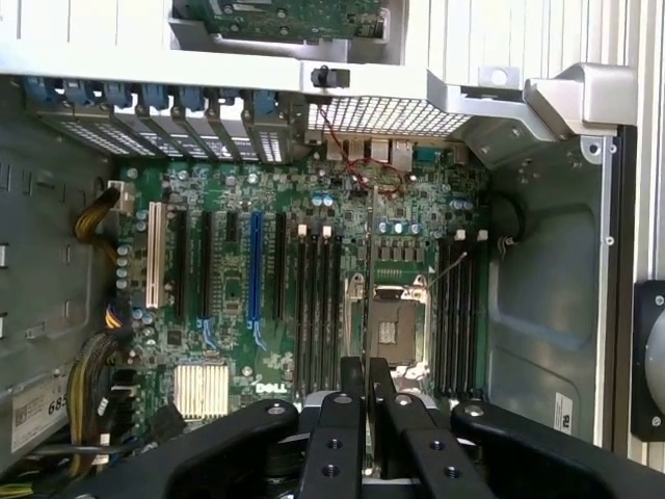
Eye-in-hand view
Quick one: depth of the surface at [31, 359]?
about 24.7 centimetres

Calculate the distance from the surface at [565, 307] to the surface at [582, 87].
about 13.0 centimetres

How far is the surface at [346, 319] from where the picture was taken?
about 35.7 centimetres

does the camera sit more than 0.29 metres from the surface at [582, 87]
no

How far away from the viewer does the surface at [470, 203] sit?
about 36.2 centimetres

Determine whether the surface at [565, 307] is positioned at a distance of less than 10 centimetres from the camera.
no

